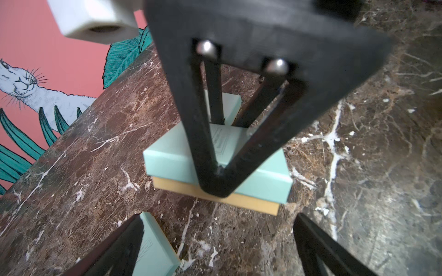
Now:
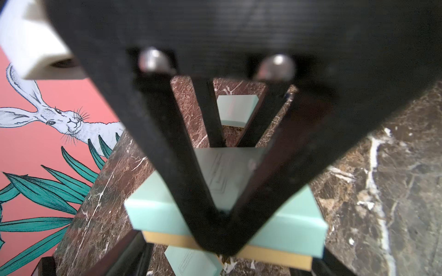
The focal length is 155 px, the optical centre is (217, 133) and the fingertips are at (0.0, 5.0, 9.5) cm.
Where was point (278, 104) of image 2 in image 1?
[272, 95]
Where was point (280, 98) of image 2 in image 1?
[275, 90]
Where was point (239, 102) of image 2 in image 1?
[226, 98]
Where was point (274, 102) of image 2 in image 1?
[270, 92]
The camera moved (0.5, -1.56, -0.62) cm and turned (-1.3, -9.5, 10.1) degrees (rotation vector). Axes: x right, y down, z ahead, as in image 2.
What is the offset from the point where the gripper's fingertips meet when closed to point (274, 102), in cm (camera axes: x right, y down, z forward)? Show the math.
In image 1: (270, 92)
Lens distortion: small
Without the rotation = (270, 92) rotated by (1.3, 9.5, -10.1) degrees = (292, 73)
Disparity in y = 73 - 102 = -29 px
Pixels from centre = 73 - 133 = -60 px
Depth = (focal length * move down - pixels from centre * move ahead) / disparity = (155 * (-1.56) - (-60) * (-0.62)) / (-29) = (-241.8 - 37.2) / (-29) = -279 / (-29) = 9.6 cm
Right of the camera = (x - centre x) * depth / focal length = (274 - 217) * 9.6 / 155 = 3.5 cm
Down from the camera = (y - centre y) * depth / focal length = (102 - 133) * 9.6 / 155 = -1.9 cm
Offset = (right, down, depth) - fingertips = (3.5, -1.9, 9.6) - (0.0, 5.0, 9.5) = (3.5, -6.9, 0.1) cm
Between the fingers? no
